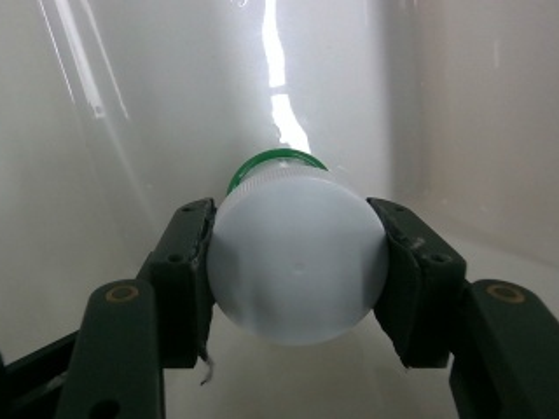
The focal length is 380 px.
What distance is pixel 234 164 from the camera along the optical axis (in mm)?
168

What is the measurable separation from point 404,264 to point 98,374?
5.9 cm

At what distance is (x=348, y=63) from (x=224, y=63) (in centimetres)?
5.4

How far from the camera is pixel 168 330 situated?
7.5cm

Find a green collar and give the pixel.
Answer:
[287,156]

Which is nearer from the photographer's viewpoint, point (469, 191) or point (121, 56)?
point (121, 56)

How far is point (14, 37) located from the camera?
5.43 inches

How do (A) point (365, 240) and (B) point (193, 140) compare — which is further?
(B) point (193, 140)

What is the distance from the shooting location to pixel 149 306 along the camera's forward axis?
0.06 meters

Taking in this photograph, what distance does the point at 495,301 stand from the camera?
0.225 feet

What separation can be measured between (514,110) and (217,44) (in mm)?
121

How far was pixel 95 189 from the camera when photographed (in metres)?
0.16

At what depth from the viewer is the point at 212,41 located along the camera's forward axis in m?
0.15

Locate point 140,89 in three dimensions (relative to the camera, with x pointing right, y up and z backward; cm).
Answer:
(-5.7, 4.9, -15.2)

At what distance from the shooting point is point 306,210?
0.08 metres

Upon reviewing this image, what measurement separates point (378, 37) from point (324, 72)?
1.11 inches

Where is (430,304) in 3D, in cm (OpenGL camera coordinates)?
(2.9, -1.8, -7.4)
